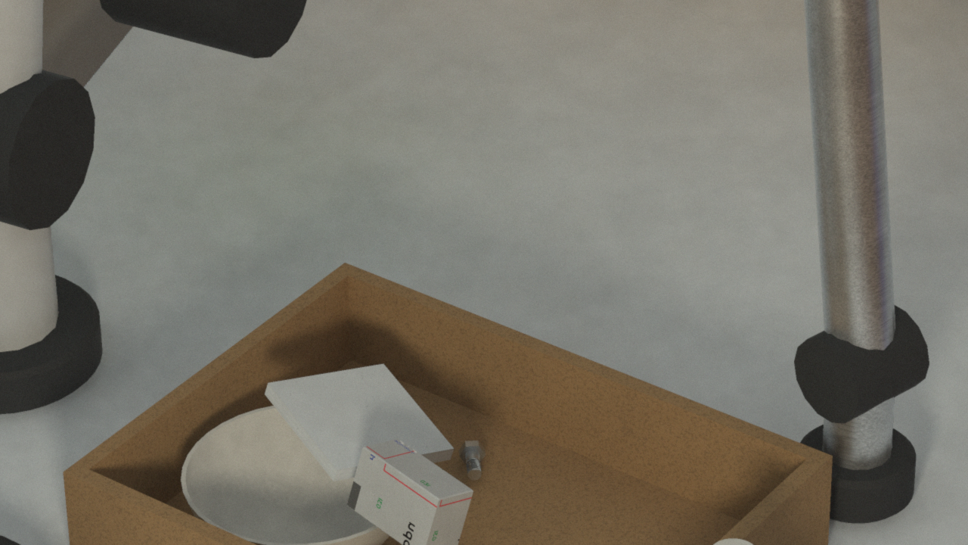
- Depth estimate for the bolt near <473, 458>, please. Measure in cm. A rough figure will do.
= 253
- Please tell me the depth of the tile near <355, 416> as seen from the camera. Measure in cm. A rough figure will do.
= 246
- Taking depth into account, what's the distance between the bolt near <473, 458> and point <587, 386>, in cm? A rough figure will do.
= 9
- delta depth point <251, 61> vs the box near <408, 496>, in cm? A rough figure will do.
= 64
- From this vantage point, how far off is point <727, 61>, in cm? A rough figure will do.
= 300
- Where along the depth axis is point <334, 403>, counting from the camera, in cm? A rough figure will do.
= 247
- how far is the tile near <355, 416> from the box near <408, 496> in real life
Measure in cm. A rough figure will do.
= 12
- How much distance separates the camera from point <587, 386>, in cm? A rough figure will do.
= 252
